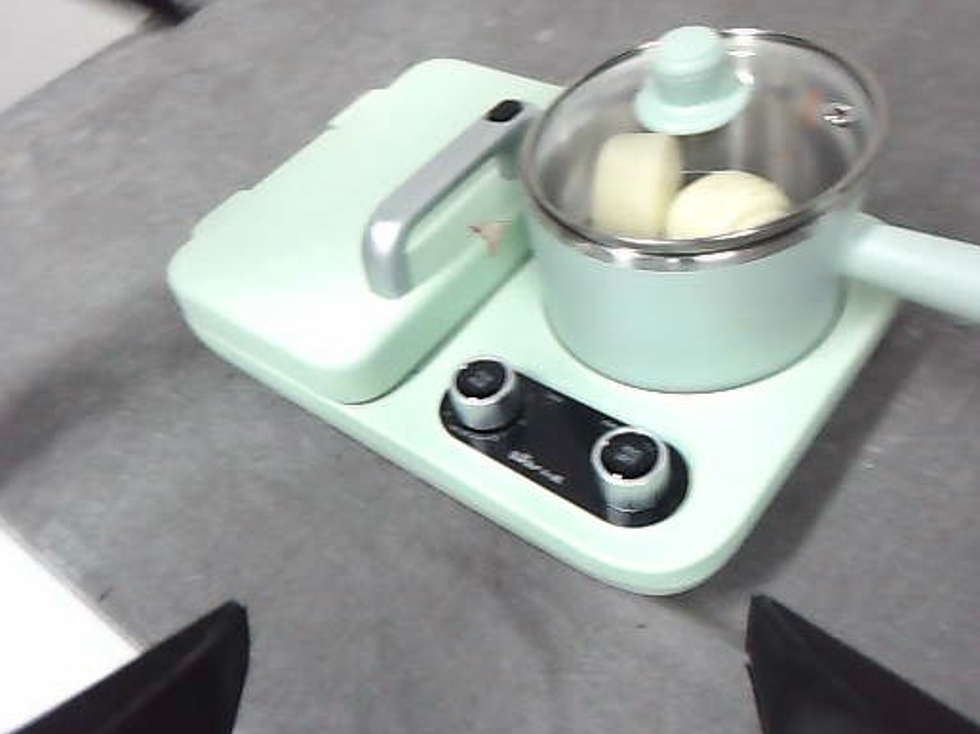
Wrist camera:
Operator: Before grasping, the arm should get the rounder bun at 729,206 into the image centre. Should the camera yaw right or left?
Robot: right
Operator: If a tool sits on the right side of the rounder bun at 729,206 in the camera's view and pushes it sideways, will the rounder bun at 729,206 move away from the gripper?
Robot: no
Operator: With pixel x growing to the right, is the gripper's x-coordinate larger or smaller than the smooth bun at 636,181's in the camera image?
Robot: smaller
